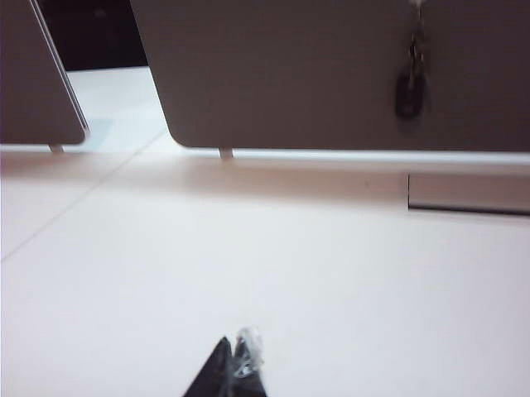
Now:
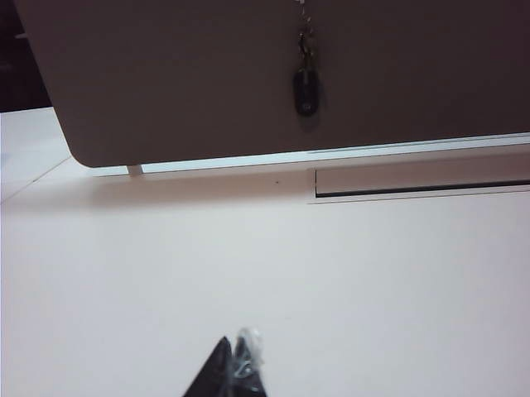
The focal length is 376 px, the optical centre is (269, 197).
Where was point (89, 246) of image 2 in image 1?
[188, 234]
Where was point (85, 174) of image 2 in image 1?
[181, 153]
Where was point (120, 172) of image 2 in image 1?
[212, 155]
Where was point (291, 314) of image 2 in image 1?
[379, 346]
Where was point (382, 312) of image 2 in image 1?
[474, 361]
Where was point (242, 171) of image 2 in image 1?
[330, 166]
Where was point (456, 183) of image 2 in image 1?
out of view
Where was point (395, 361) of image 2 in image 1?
out of view
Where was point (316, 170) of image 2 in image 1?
[410, 176]
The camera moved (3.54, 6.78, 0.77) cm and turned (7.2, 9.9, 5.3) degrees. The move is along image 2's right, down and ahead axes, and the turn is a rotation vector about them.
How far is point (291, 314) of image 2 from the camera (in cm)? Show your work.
In image 1: (379, 346)
Lens distortion: small
Without the rotation = (379, 346) rotated by (-7.2, -9.9, -5.3) degrees = (331, 388)
Parallax in y = 388 - 314 = 74 px
Pixels from centre = 388 - 197 = 191 px
Depth = (focal length · move down - pixels from centre · move ahead) / parallax = (376 · 6.78 - 191 · 0.77) / 74 = (2549.28 - 147.07) / 74 = 2402.21 / 74 = 32.5 cm
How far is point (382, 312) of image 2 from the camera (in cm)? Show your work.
In image 1: (474, 361)
Lens distortion: small
Without the rotation = (474, 361) rotated by (-7.2, -9.9, -5.3) degrees = (421, 388)
Parallax in y = 388 - 312 = 76 px
Pixels from centre = 388 - 197 = 191 px
Depth = (focal length · move down - pixels from centre · move ahead) / parallax = (376 · 6.78 - 191 · 0.77) / 76 = (2549.28 - 147.07) / 76 = 2402.21 / 76 = 31.6 cm
